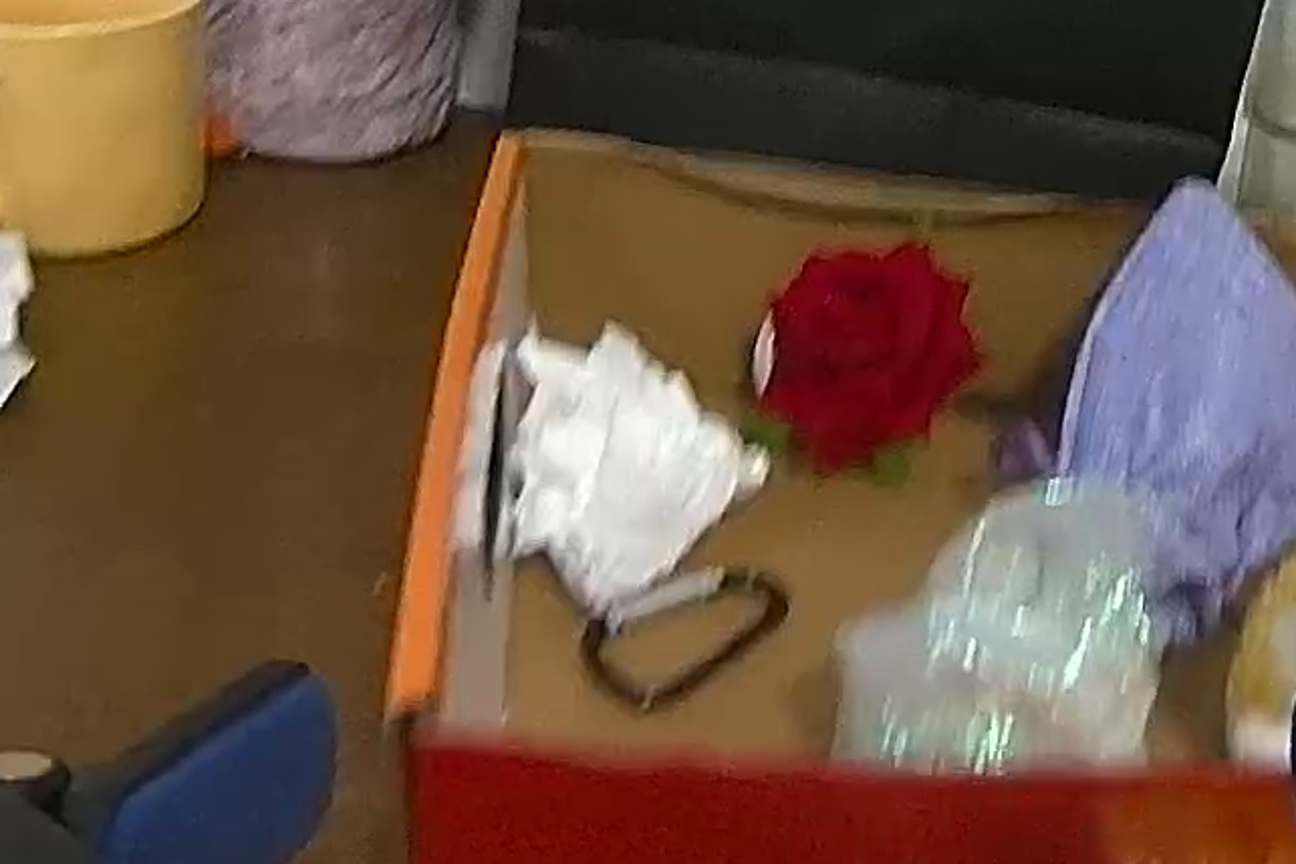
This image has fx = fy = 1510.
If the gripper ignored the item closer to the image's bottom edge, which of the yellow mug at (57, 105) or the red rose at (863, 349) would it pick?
The yellow mug
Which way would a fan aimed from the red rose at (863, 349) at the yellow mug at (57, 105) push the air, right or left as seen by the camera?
Left
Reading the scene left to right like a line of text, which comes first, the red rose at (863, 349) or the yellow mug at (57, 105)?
The yellow mug
